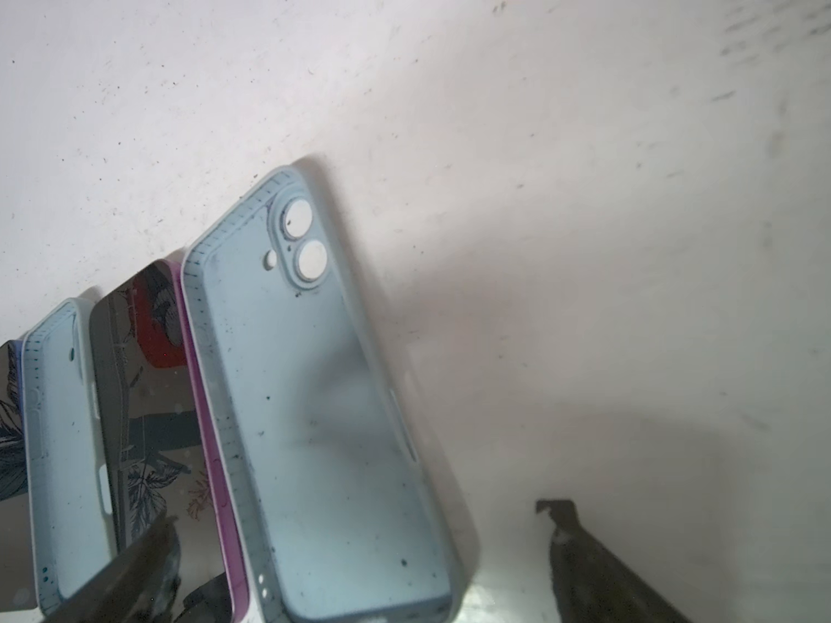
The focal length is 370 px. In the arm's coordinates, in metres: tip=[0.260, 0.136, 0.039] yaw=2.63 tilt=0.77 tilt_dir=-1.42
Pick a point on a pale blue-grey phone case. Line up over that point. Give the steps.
Pale blue-grey phone case: at (346, 542)
Spot straight below the gripper: (405, 503)
Offset right in the picture ≈ -0.022 m
Offset up in the picture ≈ -0.016 m
Picture right, in the arm's axes = (cos(yaw), sin(yaw)) = (cos(2.63), sin(2.63)) = (-0.872, 0.490)
Picture up, in the arm's axes = (-sin(yaw), cos(yaw)) = (-0.490, -0.872)
Move = offset right × picture right + offset up × picture up = -0.022 × (-0.872, 0.490) + (-0.016) × (-0.490, -0.872) = (0.027, 0.003) m
Goal = tip + move = (0.260, 0.136) + (0.027, 0.003) = (0.287, 0.139) m
Distance to move = √(0.027² + 0.003²) = 0.027 m
Lined up before the move (within 0.02 m)? 0.027 ≥ 0.02, so no
